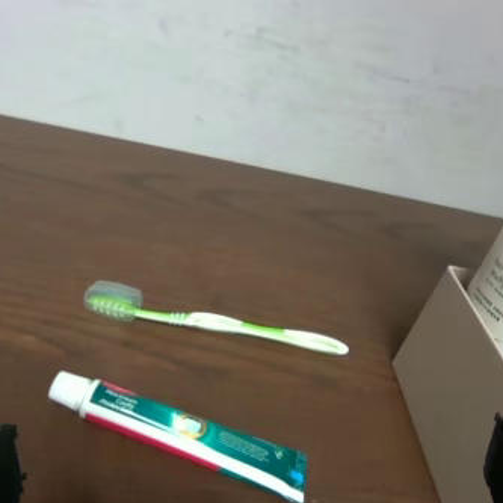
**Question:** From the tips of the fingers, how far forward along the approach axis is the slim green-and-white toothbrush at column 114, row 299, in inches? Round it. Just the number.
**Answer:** 9

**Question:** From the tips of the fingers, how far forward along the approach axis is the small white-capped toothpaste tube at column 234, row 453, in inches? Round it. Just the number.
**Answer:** 5

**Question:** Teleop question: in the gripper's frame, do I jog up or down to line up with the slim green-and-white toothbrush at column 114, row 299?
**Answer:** down

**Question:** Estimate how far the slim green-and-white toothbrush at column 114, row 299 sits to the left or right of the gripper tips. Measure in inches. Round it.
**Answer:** 3 to the left

